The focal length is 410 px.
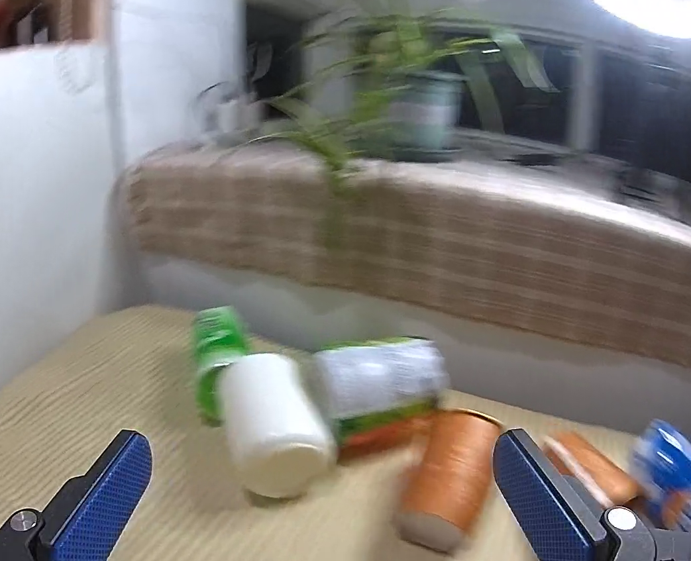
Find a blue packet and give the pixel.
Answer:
(674, 481)

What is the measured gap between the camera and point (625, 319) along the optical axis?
0.331 m

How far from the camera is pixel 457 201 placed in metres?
0.367

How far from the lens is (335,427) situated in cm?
28.0

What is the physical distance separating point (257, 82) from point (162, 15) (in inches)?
12.27

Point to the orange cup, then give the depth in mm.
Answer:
(446, 473), 231 mm

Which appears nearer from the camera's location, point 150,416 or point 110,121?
point 150,416

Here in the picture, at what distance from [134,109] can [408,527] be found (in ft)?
2.055

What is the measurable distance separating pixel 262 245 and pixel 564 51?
37.89 inches

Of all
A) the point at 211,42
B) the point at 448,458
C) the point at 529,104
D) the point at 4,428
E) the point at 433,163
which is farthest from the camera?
the point at 529,104

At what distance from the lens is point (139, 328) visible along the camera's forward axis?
0.473 metres

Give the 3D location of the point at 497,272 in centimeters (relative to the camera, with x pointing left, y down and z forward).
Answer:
(-14.6, -0.9, 37.4)

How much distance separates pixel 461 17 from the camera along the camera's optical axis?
2.884 ft

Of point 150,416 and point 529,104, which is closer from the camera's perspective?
point 150,416

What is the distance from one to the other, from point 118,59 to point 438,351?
1.932 ft

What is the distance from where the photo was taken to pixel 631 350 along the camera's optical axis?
0.338 meters

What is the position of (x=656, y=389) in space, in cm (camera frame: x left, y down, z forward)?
(-34.1, 10.9, 33.5)

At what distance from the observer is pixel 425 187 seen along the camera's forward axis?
0.379 meters

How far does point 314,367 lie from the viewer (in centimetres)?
30.4
